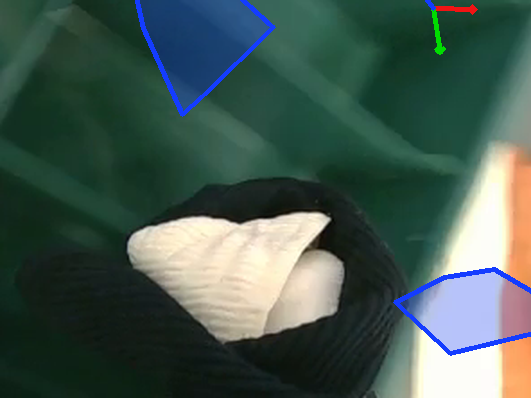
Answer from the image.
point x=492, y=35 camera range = 9.2 in
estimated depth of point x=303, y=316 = 4.8 in
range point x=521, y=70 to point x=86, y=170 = 5.5 in
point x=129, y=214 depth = 9.3 in
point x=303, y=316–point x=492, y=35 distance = 5.8 in
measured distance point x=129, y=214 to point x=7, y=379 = 2.6 in
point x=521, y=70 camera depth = 8.5 in
